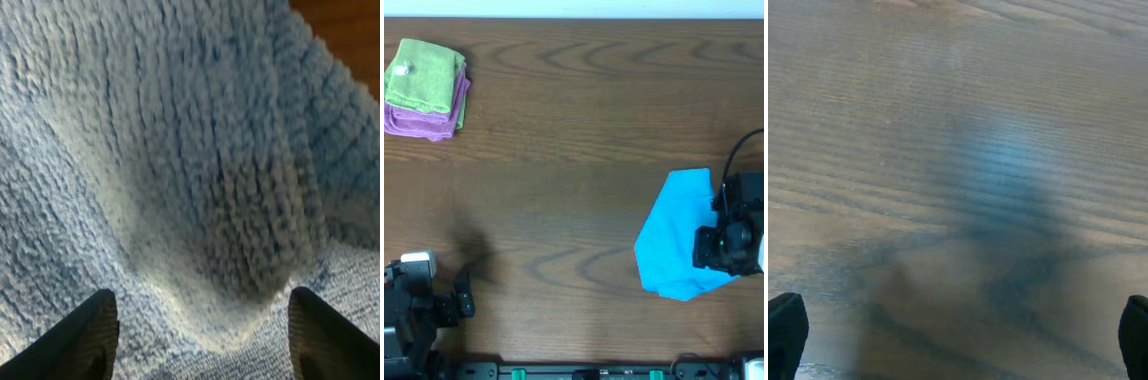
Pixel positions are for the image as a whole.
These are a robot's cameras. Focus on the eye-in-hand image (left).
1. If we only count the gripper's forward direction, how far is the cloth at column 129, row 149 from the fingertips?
~1.2in
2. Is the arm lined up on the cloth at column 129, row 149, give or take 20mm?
no
